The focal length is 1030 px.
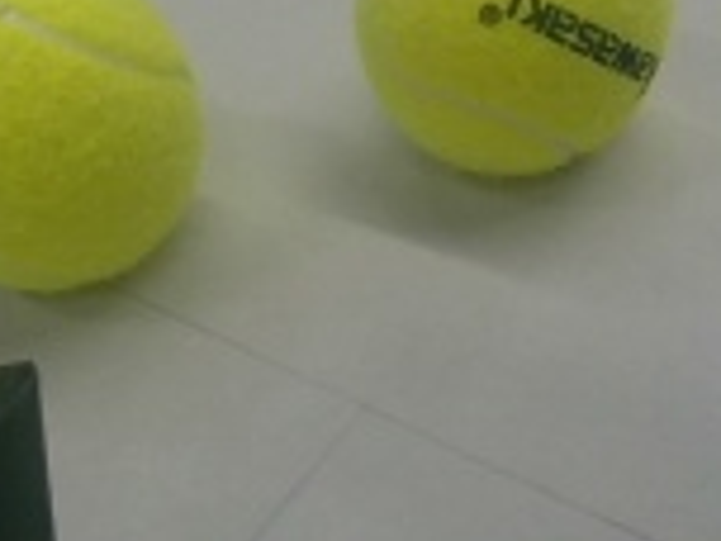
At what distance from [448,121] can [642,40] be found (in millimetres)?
41

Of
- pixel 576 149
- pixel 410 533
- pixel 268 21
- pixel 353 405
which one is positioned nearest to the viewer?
pixel 410 533

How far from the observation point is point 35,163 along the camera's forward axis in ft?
0.61

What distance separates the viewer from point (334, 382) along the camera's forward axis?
201 millimetres

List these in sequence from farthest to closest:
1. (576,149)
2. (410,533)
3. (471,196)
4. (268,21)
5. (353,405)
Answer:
(268,21) > (471,196) > (576,149) > (353,405) > (410,533)

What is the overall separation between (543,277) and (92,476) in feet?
0.32

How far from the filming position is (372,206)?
0.24 meters

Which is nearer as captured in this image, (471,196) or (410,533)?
(410,533)

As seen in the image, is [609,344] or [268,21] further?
[268,21]

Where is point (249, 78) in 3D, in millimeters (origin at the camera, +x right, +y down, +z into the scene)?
(-29, -51, 282)

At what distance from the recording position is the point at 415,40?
20.6 cm

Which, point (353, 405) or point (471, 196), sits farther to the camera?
point (471, 196)

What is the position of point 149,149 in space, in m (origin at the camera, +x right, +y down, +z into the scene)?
(-0.040, -0.022, 0.198)

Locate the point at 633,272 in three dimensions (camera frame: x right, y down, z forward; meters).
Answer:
(0.057, 0.001, 0.215)

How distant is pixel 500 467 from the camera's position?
0.18 metres

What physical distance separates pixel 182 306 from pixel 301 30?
4.25 inches

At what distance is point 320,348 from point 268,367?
0.44 inches

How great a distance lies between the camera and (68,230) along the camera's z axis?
19.5 centimetres

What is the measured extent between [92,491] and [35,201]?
5.4 cm

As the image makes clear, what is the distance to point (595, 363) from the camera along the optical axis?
7.80 inches

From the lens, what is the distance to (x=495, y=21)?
19.8 cm

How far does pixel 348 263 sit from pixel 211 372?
0.130ft

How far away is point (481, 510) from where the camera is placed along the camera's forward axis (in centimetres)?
17.6
